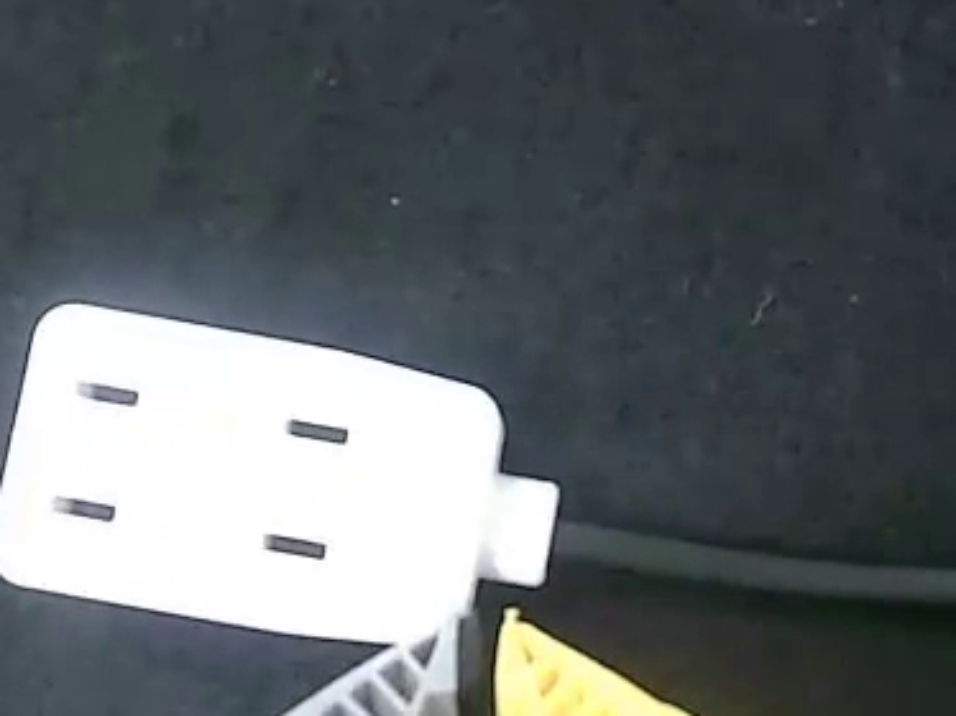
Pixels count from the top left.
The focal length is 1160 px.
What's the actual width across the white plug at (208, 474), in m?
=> 0.030 m
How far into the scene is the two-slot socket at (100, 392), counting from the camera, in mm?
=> 124 mm
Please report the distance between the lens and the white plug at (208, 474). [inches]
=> 4.9 in
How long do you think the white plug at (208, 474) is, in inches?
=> 2.3 in
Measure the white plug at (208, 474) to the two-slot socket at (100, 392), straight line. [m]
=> 0.015 m
